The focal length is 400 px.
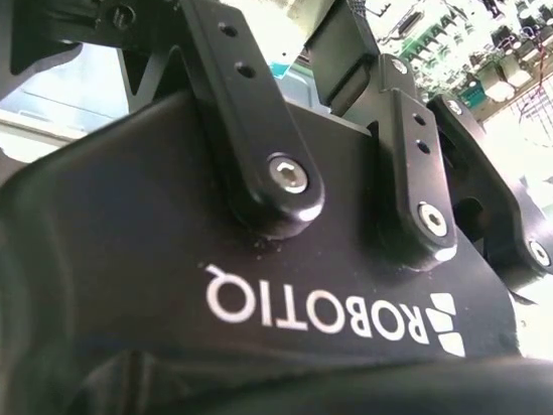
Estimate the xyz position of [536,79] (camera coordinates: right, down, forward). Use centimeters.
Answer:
(23.9, -11.8, 36.0)

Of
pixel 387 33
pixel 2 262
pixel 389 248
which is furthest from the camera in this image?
pixel 387 33

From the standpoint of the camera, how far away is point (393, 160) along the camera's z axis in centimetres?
10.8

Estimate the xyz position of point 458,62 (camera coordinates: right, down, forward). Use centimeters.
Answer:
(17.4, -13.8, 37.6)

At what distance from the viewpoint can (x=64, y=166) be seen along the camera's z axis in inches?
2.86

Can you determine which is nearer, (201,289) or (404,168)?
(201,289)

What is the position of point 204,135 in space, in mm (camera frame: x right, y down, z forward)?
(-16, -16, 91)

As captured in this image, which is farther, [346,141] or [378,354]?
[346,141]

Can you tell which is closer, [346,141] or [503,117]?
[346,141]

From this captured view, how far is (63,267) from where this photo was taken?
6.3cm

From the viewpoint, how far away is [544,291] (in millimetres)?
119

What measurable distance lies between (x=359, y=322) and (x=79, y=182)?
0.199 feet

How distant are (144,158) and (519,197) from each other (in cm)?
11.8

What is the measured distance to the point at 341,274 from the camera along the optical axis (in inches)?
3.44

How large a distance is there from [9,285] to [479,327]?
101 mm

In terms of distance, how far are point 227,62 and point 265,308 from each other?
2.30 inches

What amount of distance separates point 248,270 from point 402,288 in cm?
3.8

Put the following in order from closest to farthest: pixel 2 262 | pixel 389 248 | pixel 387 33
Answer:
pixel 2 262, pixel 389 248, pixel 387 33

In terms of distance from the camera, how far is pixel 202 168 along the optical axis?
3.38 inches

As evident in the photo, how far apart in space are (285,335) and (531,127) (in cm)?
39.2

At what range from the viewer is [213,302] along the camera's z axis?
0.071 meters

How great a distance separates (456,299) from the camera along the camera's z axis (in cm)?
10.0

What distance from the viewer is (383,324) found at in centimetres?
8.5
